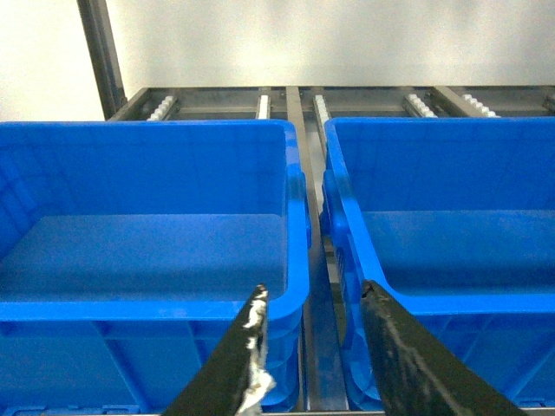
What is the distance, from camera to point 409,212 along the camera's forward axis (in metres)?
0.567

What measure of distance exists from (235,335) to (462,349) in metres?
0.246

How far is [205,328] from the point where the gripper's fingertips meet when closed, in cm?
15.8

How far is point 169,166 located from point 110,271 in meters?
0.168

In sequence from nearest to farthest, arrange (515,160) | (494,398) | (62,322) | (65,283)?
(494,398) → (62,322) → (65,283) → (515,160)

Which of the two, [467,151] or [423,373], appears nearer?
[423,373]

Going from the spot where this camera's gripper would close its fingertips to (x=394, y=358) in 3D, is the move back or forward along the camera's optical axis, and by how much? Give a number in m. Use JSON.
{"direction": "back", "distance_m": 0.020}

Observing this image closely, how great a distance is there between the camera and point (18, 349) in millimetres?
250

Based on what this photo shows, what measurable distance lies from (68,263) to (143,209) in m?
0.129

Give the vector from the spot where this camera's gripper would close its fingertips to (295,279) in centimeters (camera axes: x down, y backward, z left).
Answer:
(2.1, -15.1, 0.2)

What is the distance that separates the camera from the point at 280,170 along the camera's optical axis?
50.8 cm

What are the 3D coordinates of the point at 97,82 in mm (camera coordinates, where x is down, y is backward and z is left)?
(-336, -858, 466)

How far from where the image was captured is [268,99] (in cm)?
101.9

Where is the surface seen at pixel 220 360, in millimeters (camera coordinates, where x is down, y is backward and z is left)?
(29, -70, 13)

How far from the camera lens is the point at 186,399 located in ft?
0.203

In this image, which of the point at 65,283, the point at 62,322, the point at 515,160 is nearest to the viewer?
the point at 62,322

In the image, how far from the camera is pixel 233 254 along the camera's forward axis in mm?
500

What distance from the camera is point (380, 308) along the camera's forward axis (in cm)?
8.8

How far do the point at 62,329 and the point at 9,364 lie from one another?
7.5cm

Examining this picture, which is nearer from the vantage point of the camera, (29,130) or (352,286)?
(352,286)

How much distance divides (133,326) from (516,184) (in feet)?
1.871

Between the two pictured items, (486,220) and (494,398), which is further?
(486,220)

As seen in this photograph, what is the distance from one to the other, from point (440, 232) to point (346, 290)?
271 millimetres

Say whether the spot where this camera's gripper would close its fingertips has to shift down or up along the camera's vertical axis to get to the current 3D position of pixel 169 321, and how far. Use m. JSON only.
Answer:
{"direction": "down", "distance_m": 0.043}

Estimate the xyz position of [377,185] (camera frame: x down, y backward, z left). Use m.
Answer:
(-0.049, -0.536, -0.139)

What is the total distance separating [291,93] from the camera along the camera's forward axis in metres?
0.991

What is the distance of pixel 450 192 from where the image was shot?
551mm
